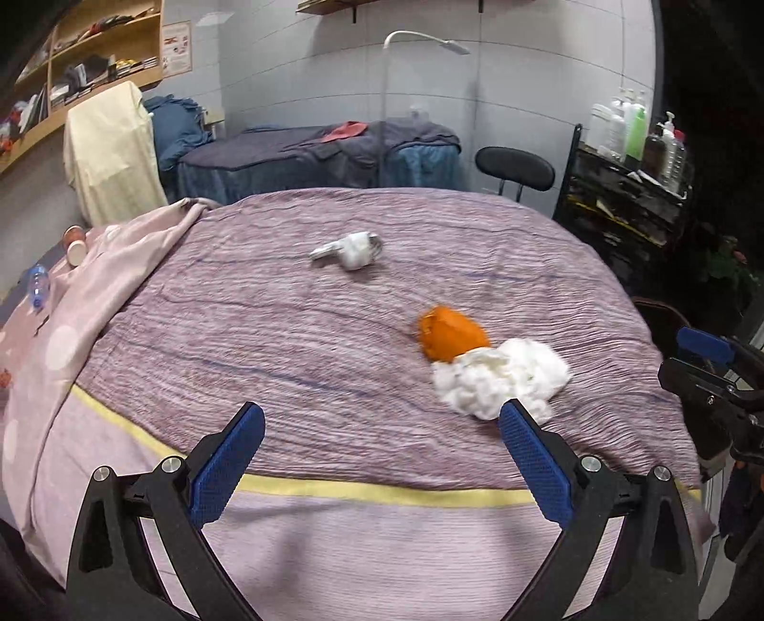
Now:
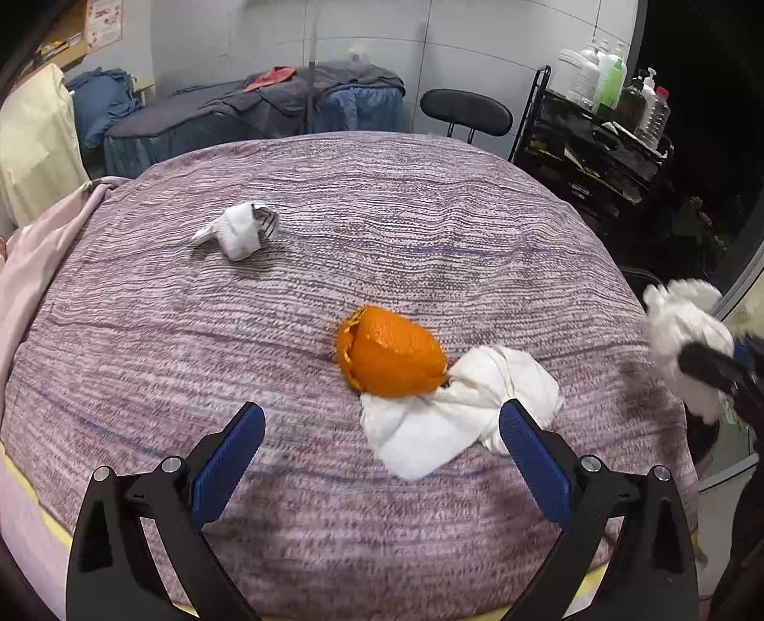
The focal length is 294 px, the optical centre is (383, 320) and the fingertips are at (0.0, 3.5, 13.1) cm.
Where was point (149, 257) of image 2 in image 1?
[269, 263]
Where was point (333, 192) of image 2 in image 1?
[414, 234]
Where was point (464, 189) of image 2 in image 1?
[506, 235]
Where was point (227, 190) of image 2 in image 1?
[332, 224]
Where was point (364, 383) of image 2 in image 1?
[437, 351]
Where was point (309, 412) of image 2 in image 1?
[399, 364]
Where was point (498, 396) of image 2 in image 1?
[525, 368]
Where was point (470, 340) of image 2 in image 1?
[507, 335]
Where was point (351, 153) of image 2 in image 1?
[425, 206]
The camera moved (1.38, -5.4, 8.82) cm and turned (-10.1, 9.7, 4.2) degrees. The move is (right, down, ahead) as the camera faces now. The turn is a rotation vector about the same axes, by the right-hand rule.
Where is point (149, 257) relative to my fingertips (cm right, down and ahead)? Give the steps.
In image 1: (269, 263)
Lens distortion: too large to triangulate
Depth by eye ≈ 19.3 cm
Right of the camera ≈ -20.6 cm
Down from the camera ≈ -5.6 cm
Offset = (right, down, depth) − fingertips = (-20.6, -5.6, 19.3) − (0.0, 3.5, 13.1) = (-20.6, -9.1, 6.2) cm
If I closed now, would that point be between the fingertips? no
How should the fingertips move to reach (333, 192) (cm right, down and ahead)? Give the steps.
In image 1: (414, 234)
Lens distortion: too large to triangulate
Depth by eye ≈ 22.8 cm
Right of the camera ≈ -4.2 cm
Down from the camera ≈ -10.8 cm
Offset = (right, down, depth) − fingertips = (-4.2, -10.8, 22.8) − (0.0, 3.5, 13.1) = (-4.2, -14.3, 9.7) cm
If I closed now, would that point be between the fingertips? no
